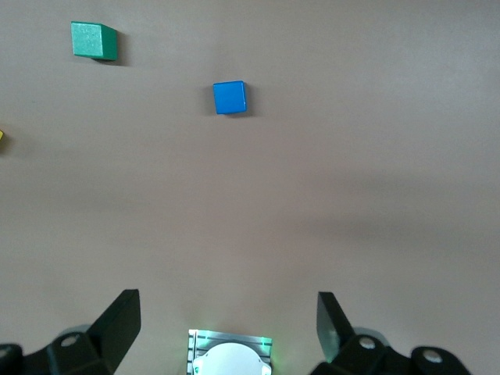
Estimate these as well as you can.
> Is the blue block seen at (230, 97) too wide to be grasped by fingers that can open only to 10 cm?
No
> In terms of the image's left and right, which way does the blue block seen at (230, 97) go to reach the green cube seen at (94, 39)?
Left
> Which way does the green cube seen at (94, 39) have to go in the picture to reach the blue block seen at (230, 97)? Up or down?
Down
